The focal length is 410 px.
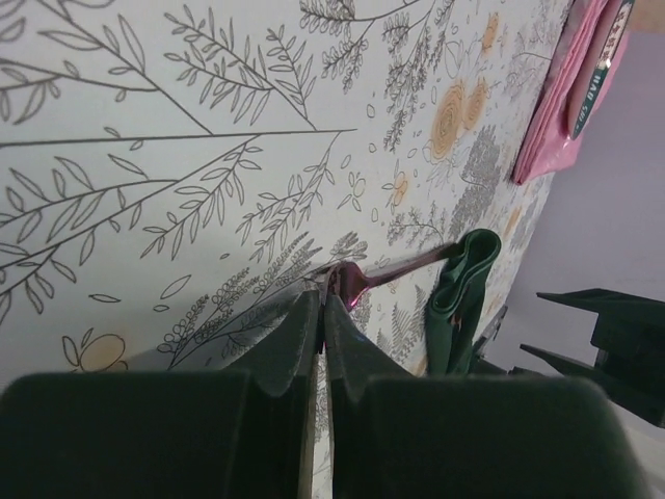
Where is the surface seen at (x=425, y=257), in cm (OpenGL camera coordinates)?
(6.7, -0.3, -26.9)

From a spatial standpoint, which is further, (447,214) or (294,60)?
(447,214)

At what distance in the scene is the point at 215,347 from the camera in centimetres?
12.4

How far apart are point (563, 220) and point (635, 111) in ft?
0.760

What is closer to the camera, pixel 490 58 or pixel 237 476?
pixel 237 476

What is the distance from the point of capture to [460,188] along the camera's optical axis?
11.04 inches

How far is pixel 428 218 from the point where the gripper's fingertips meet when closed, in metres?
0.122

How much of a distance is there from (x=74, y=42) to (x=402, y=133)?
133mm

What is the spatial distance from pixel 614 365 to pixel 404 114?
1.226ft

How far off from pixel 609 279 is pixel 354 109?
89.5 cm

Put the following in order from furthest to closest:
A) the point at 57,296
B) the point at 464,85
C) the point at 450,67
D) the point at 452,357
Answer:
1. the point at 452,357
2. the point at 464,85
3. the point at 450,67
4. the point at 57,296

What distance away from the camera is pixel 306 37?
108mm

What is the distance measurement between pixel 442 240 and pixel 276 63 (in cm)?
21.2

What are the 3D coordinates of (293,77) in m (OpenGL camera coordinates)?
(-0.008, 0.047, -0.109)

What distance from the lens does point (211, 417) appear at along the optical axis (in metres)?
0.032

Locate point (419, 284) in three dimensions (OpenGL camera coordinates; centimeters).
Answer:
(6.6, -2.2, -28.3)

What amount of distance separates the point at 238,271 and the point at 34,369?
0.055 metres

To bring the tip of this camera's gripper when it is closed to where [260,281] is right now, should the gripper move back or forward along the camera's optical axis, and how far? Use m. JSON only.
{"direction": "back", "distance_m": 0.018}

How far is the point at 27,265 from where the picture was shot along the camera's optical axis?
0.072m

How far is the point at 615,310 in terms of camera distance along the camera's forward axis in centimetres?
37.0

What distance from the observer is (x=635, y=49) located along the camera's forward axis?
73.3 cm

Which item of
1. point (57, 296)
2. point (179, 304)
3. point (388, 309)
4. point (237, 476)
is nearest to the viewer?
point (237, 476)

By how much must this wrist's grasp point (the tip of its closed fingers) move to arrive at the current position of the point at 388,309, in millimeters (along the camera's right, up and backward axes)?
(40, -16, -97)

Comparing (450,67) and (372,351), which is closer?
(372,351)

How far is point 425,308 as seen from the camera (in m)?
0.322

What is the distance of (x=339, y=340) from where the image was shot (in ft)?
0.320

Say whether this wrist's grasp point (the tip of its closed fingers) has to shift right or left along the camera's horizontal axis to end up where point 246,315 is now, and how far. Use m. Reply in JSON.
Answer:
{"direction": "left", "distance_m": 0.024}
